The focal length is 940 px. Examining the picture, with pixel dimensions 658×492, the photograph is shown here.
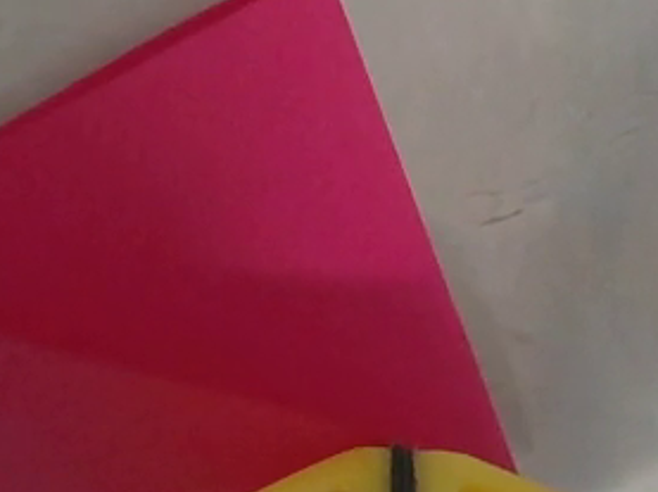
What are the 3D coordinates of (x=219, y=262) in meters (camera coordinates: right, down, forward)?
(-0.013, 0.002, 0.115)

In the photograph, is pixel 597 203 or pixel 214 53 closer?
pixel 214 53

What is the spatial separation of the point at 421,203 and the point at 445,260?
0.011 m

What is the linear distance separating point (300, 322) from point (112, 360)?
27 millimetres

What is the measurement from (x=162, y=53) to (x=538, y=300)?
0.080 metres

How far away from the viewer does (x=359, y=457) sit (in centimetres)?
8.9

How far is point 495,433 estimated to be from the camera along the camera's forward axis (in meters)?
0.152

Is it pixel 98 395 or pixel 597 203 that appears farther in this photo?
pixel 597 203

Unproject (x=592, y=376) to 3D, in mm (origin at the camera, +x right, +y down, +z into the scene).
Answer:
(48, 23, 168)

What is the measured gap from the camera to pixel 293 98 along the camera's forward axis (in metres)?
0.118

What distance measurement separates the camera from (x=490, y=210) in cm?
14.6

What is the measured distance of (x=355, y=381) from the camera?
0.435 ft

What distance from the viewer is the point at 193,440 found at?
0.117 metres

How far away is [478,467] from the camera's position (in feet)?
0.283

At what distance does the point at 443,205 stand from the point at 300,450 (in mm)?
40

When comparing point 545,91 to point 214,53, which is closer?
point 214,53

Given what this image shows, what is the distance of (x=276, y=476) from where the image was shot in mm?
126

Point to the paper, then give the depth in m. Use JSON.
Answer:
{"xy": [174, 257], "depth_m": 0.111}
